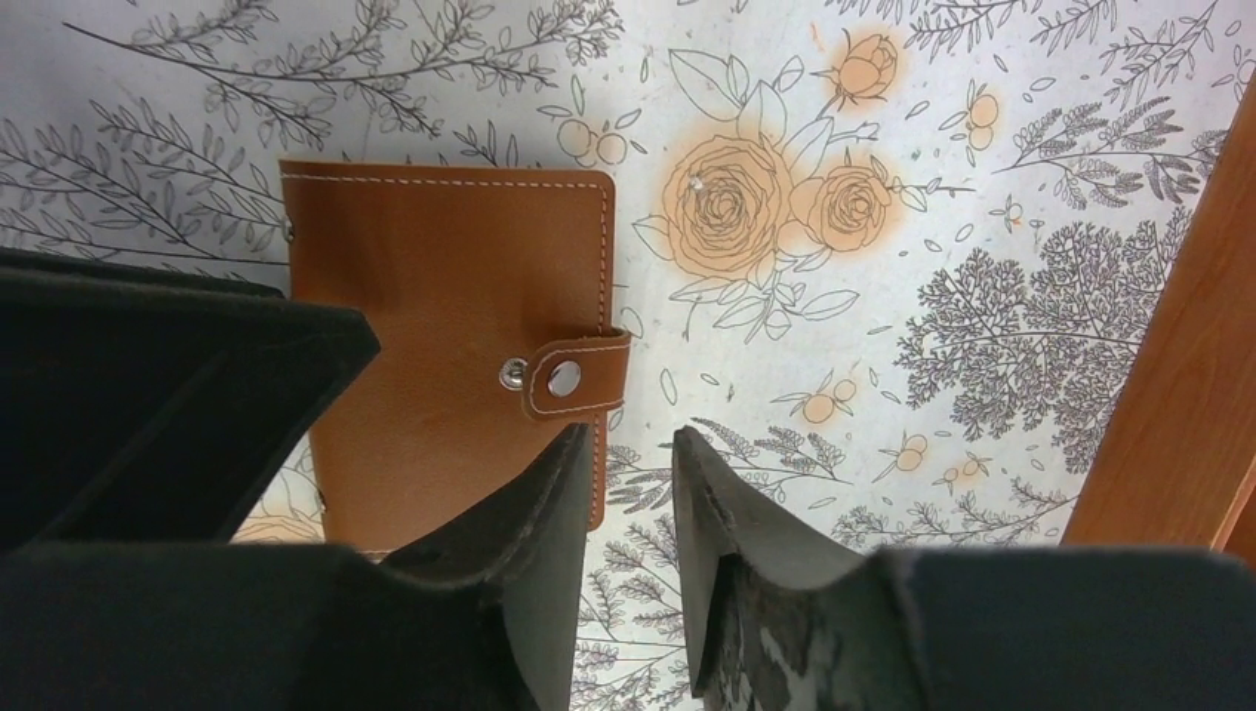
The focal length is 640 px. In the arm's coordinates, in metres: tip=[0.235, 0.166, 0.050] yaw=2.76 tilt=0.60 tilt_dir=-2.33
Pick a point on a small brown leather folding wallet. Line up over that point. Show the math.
Small brown leather folding wallet: pixel (464, 252)
Where the gripper would land: (601, 388)
Gap right in the image ≈ -0.034 m
Gap up in the image ≈ 0.041 m
Image right, in the arm's axes = (cos(yaw), sin(yaw)) = (cos(2.76), sin(2.76)) = (-0.928, 0.372)
Image up, in the arm's axes = (-sin(yaw), cos(yaw)) = (-0.372, -0.928)
Move = gap right × image right + gap up × image up = -0.034 × (-0.928, 0.372) + 0.041 × (-0.372, -0.928) = (0.016, -0.051) m
Goal = tip + move = (0.235, 0.166) + (0.016, -0.051) = (0.251, 0.115) m
Length of the move = √(0.016² + (-0.051)²) = 0.053 m
Lined up before the move (within 0.02 m)? 0.053 ≥ 0.02, so no
